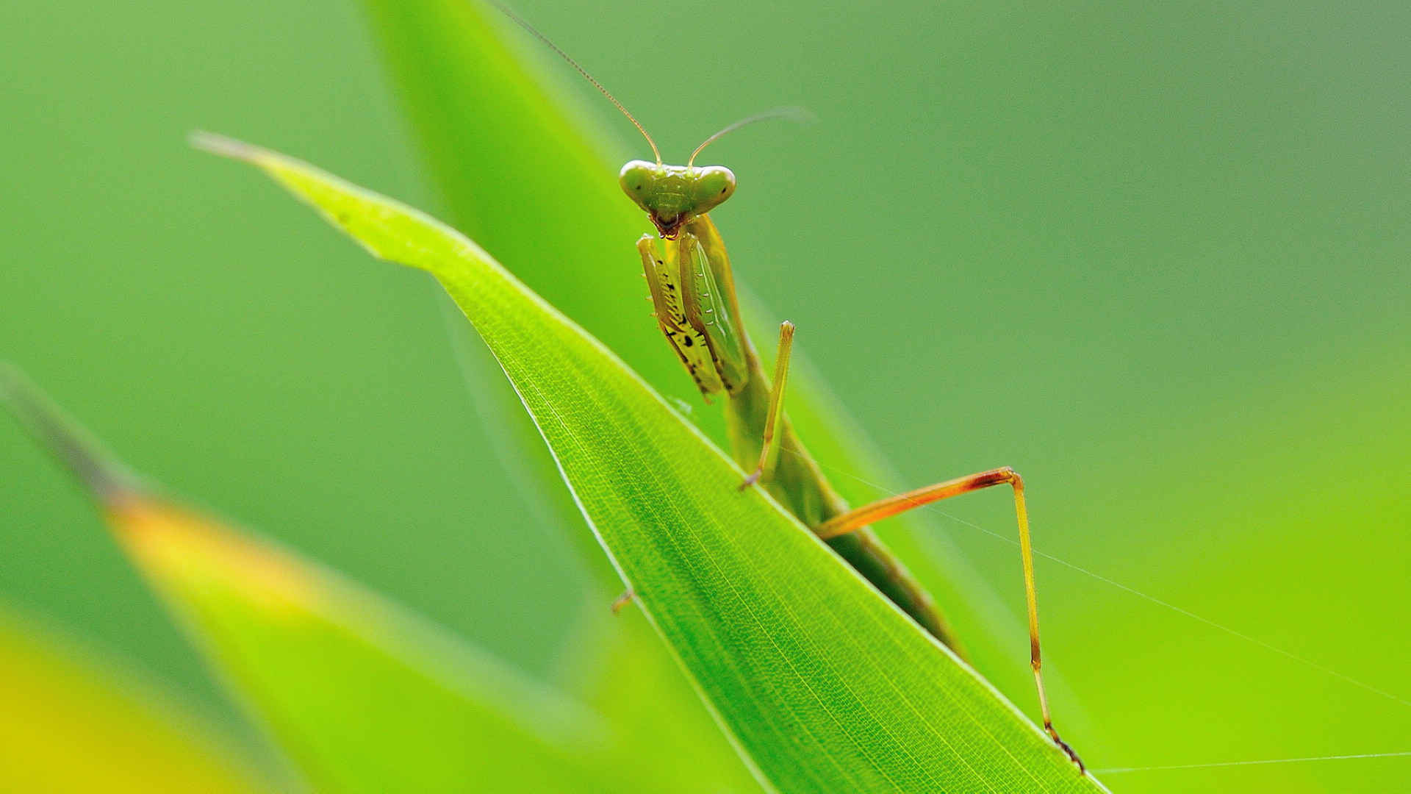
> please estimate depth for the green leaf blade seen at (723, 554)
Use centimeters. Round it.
5 centimetres
